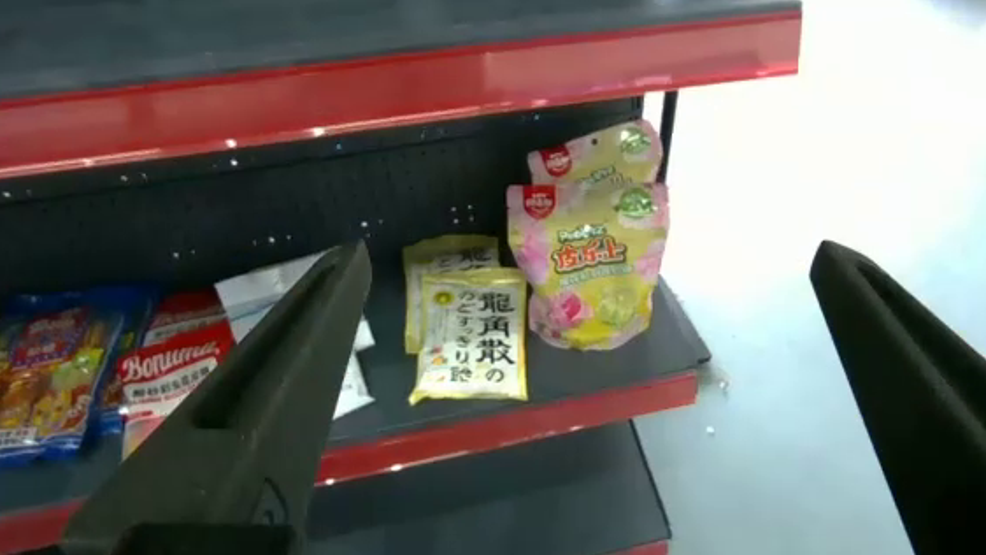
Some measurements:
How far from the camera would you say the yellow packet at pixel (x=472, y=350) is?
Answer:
26.8 inches
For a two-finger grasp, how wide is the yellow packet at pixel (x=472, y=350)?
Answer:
4.7 inches
